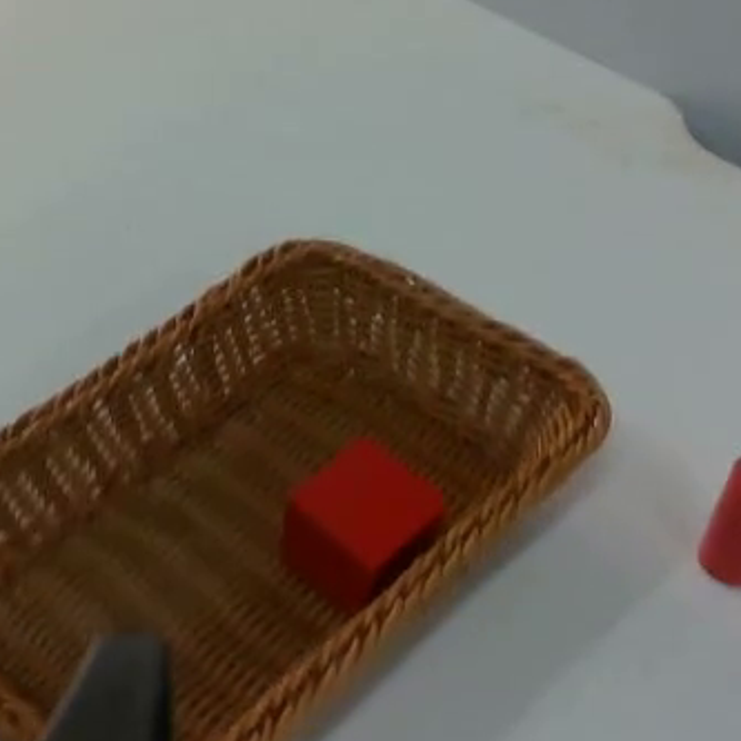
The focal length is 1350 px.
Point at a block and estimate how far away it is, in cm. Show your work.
Pixel: (363, 515)
Edges: (299, 578), (408, 469)
Size in the image = √((408 − 299)² + (578 − 469)²) = 154 px
Physical size ≈ 6.6 cm
Distance from the camera = focal length × physical size ÷ size in the image = 1350 × 6.6 ÷ 154 = 57.9 cm
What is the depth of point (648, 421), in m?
0.656
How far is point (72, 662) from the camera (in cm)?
56.1
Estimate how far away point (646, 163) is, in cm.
79.9
